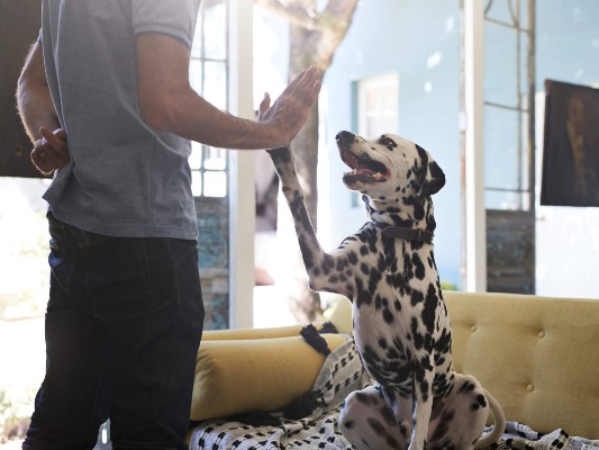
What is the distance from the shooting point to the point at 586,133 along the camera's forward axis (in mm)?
4558

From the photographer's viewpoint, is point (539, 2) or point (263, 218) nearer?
point (263, 218)

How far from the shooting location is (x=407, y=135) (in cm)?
725

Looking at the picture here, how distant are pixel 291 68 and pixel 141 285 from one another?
5.40 metres

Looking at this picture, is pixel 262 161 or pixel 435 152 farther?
pixel 435 152

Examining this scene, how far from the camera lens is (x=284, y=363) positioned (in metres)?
2.66

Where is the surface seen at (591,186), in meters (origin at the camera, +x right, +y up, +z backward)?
(1.86, 0.25, -4.64)

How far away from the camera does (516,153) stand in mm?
4742

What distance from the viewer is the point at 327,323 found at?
10.0 feet

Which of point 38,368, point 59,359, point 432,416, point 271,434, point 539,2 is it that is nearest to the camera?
point 59,359

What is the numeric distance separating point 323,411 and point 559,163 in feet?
8.49

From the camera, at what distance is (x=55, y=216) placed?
1259 millimetres

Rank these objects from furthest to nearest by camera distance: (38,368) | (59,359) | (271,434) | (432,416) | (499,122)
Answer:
(499,122) → (38,368) → (271,434) → (432,416) → (59,359)

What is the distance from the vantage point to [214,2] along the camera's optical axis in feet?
11.1

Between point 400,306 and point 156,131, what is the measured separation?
736 millimetres

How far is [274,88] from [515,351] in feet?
14.5

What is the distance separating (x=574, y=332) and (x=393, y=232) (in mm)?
1036

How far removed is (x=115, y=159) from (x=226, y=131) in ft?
0.62

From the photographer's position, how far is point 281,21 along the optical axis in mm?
6713

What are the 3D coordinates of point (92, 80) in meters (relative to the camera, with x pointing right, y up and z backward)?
(-0.34, 0.24, -1.21)

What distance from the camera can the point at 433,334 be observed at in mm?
1699

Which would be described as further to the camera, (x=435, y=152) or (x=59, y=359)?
(x=435, y=152)

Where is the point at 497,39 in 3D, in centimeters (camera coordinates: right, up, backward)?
(125, 117, -462)
